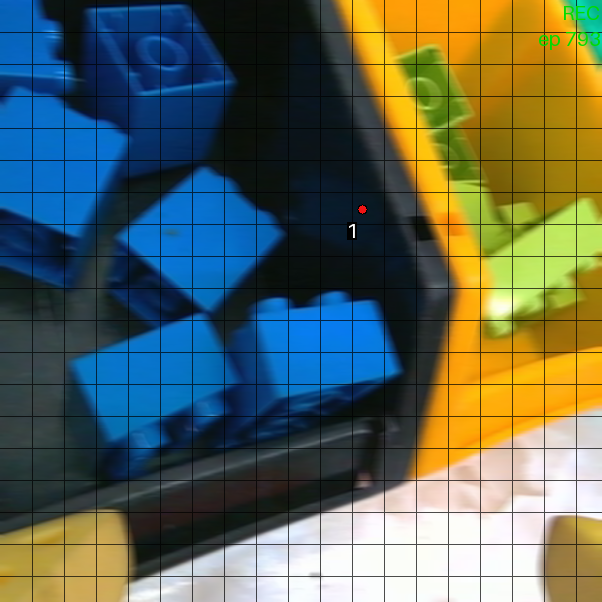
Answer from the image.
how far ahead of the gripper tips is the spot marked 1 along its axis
Estimated 7.5 cm.
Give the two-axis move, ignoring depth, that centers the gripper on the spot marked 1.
That's 0.7 cm to the right and 3.9 cm up.
